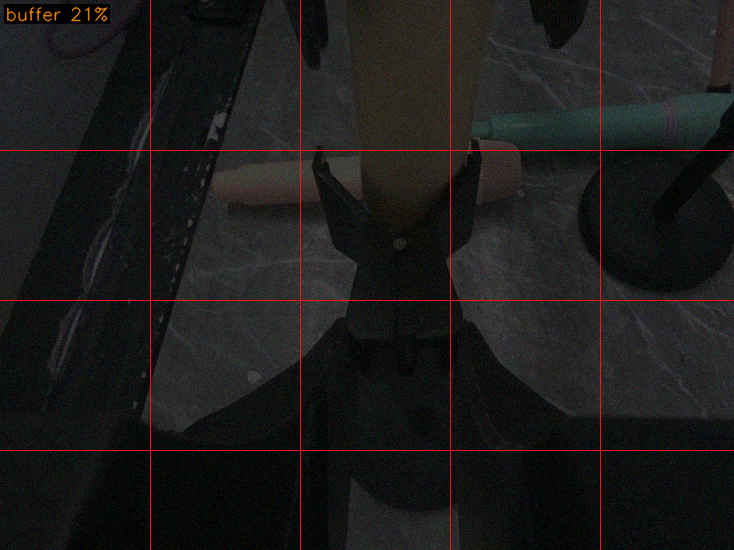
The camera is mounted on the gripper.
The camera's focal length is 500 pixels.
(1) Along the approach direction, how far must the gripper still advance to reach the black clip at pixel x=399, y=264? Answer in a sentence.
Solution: Moving straight along its axis, the tool tip reaches the level of the black clip at pixel x=399, y=264 after 0.8 cm.
